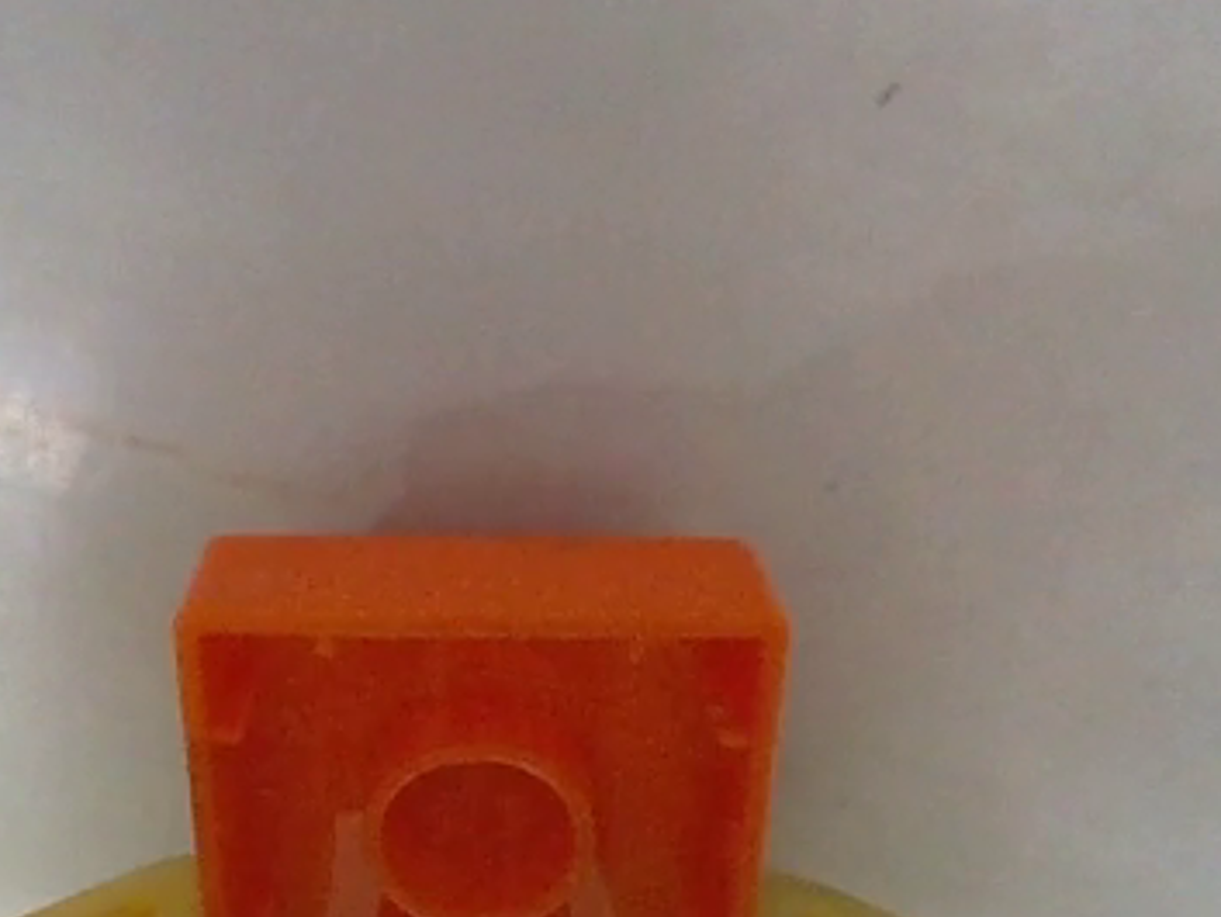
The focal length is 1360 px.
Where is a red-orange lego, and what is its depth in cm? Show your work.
Position in the image: (485, 756)
Opposite edges: (205, 910), (752, 910)
Size in pixels = 752 - 205 = 547 px
Real size: about 3.0 cm
Distance = focal length * real size / size in pixels = 1360 * 3.0 / 547 = 7.5 cm
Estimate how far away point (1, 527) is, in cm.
8.9
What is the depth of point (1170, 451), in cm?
8.6
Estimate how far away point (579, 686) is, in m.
0.074
